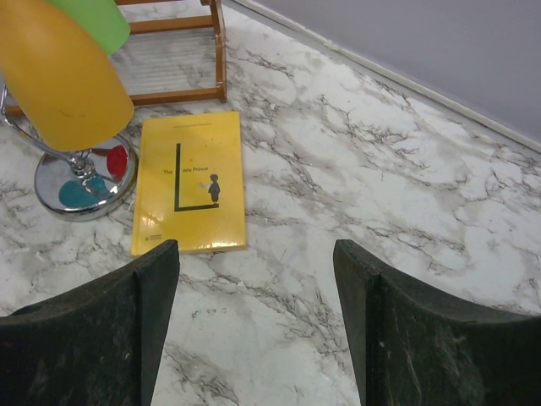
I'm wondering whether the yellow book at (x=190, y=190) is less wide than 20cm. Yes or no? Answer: yes
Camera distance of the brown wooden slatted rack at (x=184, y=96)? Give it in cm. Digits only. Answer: 51.9
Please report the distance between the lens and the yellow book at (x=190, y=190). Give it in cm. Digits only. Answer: 45.6
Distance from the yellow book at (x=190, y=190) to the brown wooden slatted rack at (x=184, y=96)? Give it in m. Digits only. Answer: 0.164
